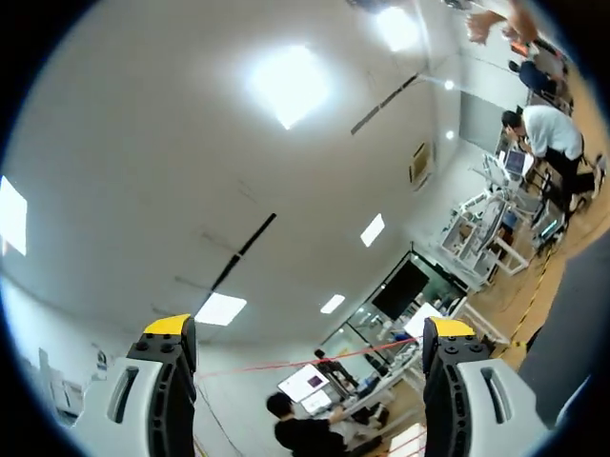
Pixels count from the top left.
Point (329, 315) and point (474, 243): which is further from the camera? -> Point (329, 315)
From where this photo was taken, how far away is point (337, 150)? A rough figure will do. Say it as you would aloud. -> Two hundred twelve centimetres
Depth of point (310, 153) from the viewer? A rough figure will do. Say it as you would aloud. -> One hundred ninety-three centimetres
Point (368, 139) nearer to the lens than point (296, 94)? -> No
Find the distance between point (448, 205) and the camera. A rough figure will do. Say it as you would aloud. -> Four hundred centimetres
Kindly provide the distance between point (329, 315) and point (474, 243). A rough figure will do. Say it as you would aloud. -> Three hundred ninety-six centimetres
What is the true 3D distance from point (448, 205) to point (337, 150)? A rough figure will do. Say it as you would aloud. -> Three hundred fifty-nine centimetres
